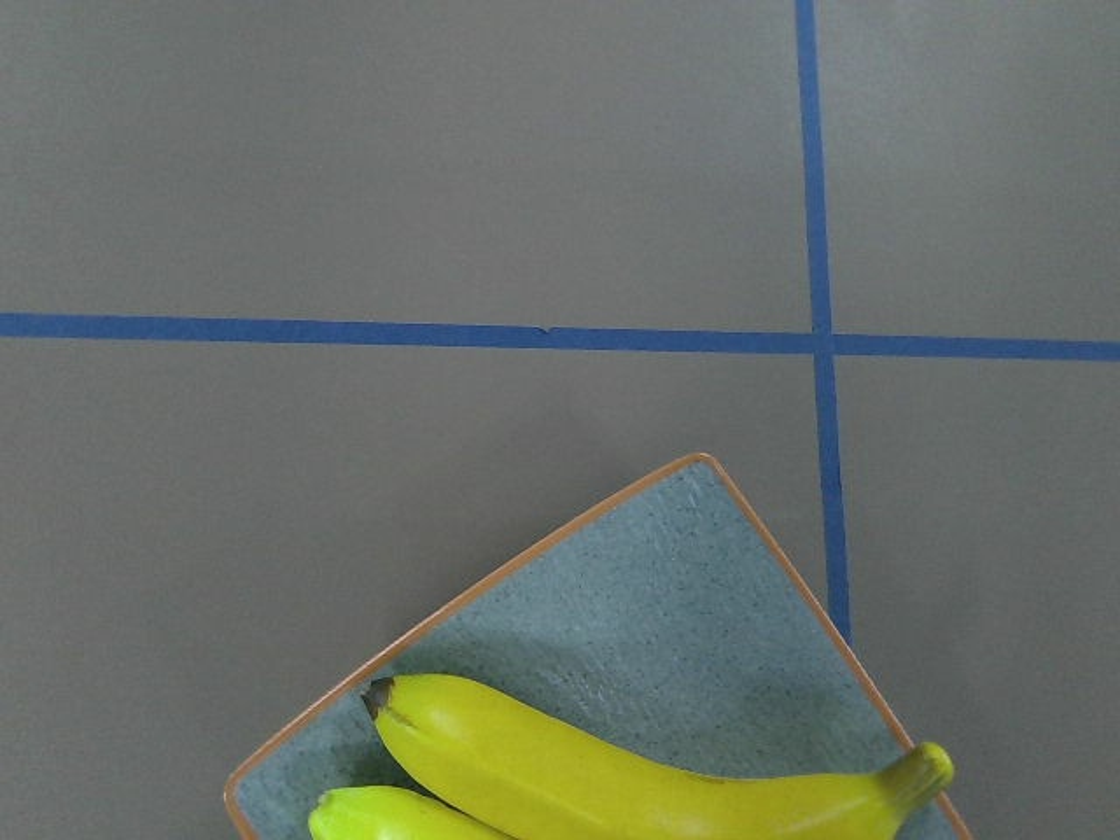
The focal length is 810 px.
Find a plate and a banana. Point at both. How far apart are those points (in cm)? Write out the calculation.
Plate: at (658, 625), depth: about 31.5 cm
Banana: at (511, 765), depth: about 27.1 cm
Offset across the image: about 6.5 cm
Depth offset = 31.5 - 27.1 = 4.4 cm
Distance = sqrt(offset across the image^2 + depth offset^2) = sqrt(6.5^2 + 4.4^2) = 7.8 cm
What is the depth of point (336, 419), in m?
0.353
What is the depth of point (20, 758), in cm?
31.8
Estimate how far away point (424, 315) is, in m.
0.364
